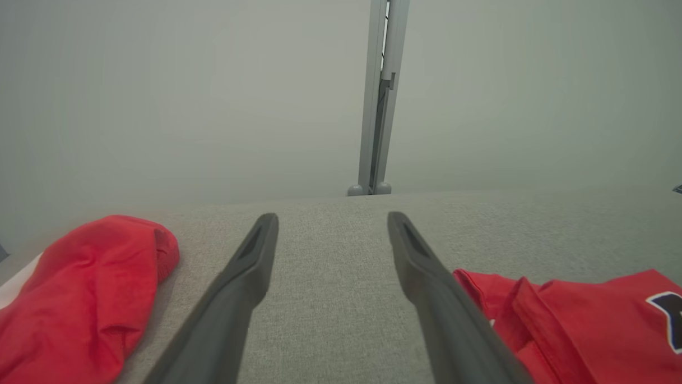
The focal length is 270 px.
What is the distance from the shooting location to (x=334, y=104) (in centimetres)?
60.4

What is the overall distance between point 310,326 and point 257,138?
0.492 m

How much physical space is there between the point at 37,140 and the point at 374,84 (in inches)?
28.75

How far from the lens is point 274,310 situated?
218 millimetres

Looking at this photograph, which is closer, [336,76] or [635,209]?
[635,209]

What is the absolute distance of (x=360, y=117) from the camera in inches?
24.71

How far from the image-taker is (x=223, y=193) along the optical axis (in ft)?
2.187

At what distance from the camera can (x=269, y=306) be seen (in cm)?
22.1

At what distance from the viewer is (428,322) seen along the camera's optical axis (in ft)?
0.230

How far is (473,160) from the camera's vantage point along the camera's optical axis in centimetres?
71.9

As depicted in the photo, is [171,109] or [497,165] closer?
[171,109]

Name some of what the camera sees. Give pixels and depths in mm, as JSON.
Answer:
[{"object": "grey post", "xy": [379, 99], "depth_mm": 627}, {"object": "garment", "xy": [585, 323], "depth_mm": 163}]

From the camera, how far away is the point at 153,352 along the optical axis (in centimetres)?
18.3

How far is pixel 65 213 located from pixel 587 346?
0.951 metres

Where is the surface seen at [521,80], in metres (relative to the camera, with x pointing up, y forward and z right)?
(0.258, 0.632, 0.418)

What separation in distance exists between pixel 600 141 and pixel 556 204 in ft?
1.709

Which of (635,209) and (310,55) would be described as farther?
(310,55)

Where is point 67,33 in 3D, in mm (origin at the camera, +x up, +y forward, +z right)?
(290, 470, -497)
